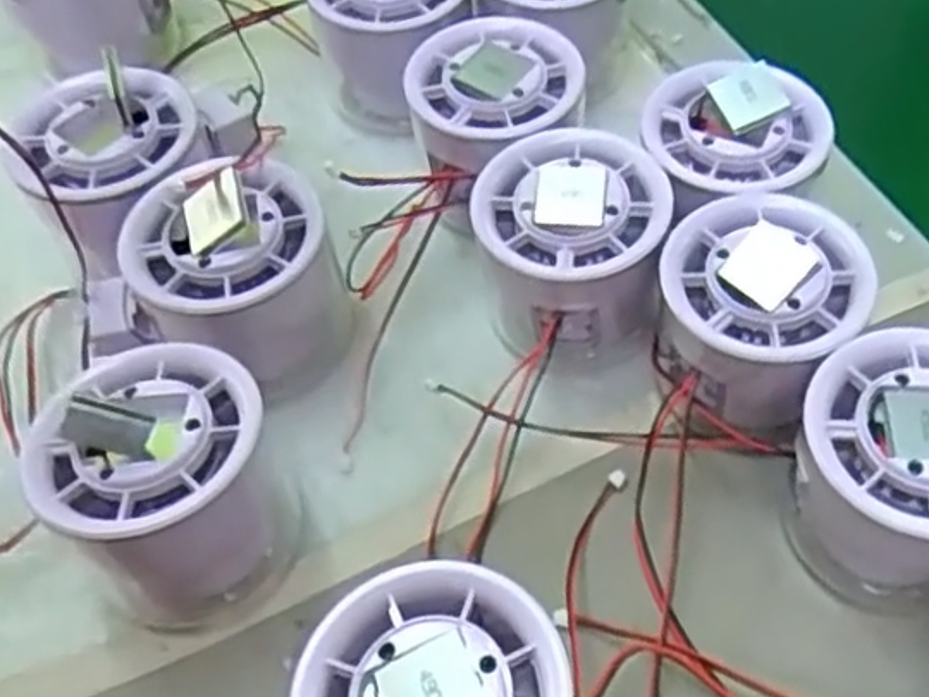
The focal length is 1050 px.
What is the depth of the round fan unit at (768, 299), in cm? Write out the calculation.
Edges: (768, 192), (768, 434)
Physical size ≈ 7.0 cm
Size in pixels = 434 - 192 = 242 px
Distance from the camera = focal length · physical size / size in pixels = 1050 · 7.0 / 242 = 30.4 cm
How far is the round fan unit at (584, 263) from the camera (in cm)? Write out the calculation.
Edges: (570, 127), (570, 370)
Physical size ≈ 7.4 cm
Size in pixels = 370 - 127 = 243 px
Distance from the camera = focal length · physical size / size in pixels = 1050 · 7.4 / 243 = 32.0 cm
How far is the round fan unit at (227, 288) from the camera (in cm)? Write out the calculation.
Edges: (267, 156), (267, 396)
Physical size ≈ 7.2 cm
Size in pixels = 396 - 156 = 240 px
Distance from the camera = focal length · physical size / size in pixels = 1050 · 7.2 / 240 = 31.5 cm
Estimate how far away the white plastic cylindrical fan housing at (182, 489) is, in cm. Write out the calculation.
Edges: (83, 371), (259, 588)
Physical size ≈ 7.3 cm
Size in pixels = √((259 - 83)² + (588 - 371)²) = 279 px
Distance from the camera = focal length · physical size / size in pixels = 1050 · 7.3 / 279 = 27.5 cm
